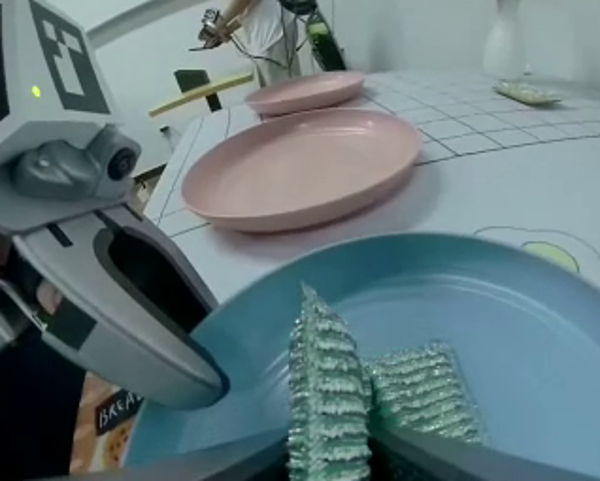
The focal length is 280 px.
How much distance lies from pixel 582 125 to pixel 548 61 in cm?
54.6

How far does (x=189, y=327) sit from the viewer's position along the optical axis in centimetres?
15.0

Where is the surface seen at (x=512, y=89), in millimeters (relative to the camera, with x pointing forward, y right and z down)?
(414, 367, -289)

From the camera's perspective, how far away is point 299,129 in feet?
1.244

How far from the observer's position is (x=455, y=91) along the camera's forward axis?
483 millimetres

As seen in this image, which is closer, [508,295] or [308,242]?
[508,295]

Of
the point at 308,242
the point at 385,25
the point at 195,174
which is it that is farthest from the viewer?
the point at 385,25

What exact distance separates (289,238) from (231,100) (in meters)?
2.585

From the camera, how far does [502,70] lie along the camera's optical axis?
51.1 cm

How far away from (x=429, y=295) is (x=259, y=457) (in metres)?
0.119

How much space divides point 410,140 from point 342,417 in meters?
0.262

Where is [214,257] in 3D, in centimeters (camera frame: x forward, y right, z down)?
(24.1, -7.3, 1.3)

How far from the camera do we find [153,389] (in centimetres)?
9.9

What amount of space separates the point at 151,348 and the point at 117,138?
0.301 ft

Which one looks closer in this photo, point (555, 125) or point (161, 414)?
point (161, 414)

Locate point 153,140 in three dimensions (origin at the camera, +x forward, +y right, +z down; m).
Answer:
(2.597, -1.378, -0.962)

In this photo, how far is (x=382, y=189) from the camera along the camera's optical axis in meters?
0.215

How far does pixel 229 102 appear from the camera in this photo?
2.439 metres

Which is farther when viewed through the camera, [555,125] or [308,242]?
[555,125]

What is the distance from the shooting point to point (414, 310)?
14.4cm

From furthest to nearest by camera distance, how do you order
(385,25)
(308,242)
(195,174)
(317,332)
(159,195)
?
1. (385,25)
2. (159,195)
3. (195,174)
4. (308,242)
5. (317,332)

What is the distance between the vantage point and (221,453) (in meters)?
0.071

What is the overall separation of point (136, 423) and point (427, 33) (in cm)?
171.0
